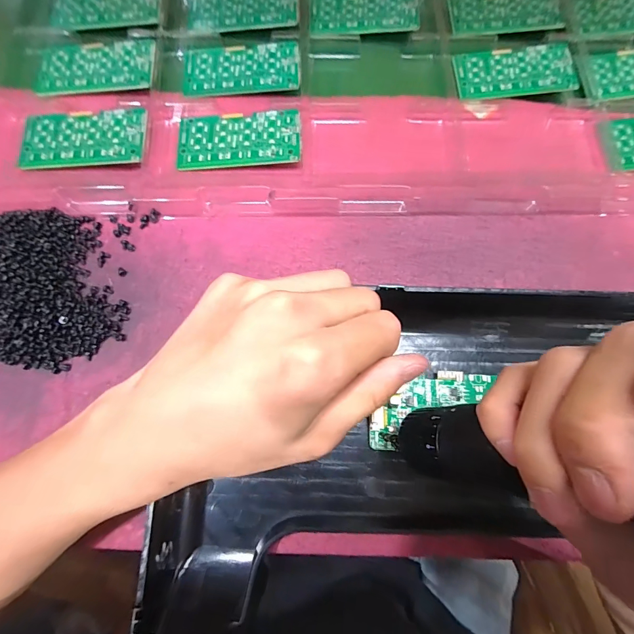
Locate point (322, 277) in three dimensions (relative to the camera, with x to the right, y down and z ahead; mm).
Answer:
(2, -18, 171)

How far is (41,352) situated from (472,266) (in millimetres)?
304

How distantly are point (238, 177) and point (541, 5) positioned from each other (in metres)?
0.314

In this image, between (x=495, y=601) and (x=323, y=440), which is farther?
(x=495, y=601)

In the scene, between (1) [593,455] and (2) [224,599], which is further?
(2) [224,599]

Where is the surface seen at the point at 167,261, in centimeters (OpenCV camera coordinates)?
(-10.9, -4.0, 26.3)

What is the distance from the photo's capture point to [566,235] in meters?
0.291

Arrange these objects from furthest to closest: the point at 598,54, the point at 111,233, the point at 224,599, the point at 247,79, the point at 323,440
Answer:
1. the point at 598,54
2. the point at 247,79
3. the point at 111,233
4. the point at 224,599
5. the point at 323,440

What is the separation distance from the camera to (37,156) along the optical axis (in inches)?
10.68

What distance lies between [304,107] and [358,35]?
92mm

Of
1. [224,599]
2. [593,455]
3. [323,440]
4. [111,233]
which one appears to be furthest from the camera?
[111,233]

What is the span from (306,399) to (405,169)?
0.232 meters

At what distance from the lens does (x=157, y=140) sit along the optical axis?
11.16 inches

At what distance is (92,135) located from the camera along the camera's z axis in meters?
0.276

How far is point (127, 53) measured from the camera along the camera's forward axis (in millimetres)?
297

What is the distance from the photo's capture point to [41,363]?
9.23 inches

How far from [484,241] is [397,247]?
0.221 ft

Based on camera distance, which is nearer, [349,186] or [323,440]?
[323,440]

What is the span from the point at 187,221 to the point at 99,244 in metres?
0.064

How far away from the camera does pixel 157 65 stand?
0.296 meters

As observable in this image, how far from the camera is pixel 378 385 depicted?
0.155m

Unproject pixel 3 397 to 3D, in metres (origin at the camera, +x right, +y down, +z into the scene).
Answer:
(-0.205, 0.052, 0.231)

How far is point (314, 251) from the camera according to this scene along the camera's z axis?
27.1cm
